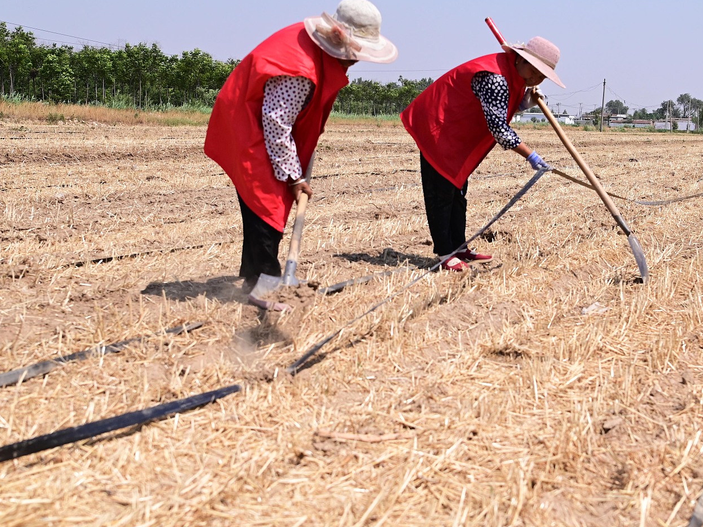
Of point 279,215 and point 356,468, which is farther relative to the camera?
point 279,215

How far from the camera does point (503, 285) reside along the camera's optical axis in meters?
5.01

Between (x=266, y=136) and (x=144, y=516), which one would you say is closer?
(x=144, y=516)

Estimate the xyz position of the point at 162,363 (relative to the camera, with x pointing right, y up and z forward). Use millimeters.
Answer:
(-881, -474, 3642)

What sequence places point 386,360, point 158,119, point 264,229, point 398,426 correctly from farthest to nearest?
point 158,119 > point 264,229 > point 386,360 > point 398,426

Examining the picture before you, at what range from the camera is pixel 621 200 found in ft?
31.1

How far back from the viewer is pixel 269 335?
398 centimetres

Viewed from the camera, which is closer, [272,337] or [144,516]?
[144,516]

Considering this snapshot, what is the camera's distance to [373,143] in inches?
785

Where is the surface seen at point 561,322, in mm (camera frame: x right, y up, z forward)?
(1227, -344, 4309)

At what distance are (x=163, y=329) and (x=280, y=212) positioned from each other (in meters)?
0.89

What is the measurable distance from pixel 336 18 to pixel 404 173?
354 inches

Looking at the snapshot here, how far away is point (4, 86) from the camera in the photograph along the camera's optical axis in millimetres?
39660

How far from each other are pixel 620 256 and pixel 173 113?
25.8m

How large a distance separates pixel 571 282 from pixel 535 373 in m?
2.00

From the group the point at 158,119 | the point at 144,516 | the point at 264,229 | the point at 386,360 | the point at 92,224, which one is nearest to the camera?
the point at 144,516

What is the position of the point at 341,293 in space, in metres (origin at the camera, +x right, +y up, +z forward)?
(-0.06, -0.19, 4.80)

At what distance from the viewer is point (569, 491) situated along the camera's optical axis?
98.7 inches

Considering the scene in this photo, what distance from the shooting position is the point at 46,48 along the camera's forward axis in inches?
1544

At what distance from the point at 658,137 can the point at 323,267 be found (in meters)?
36.5

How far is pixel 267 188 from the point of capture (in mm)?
4219

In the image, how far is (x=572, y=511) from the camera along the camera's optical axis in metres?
2.40

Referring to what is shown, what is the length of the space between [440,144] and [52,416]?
11.5ft
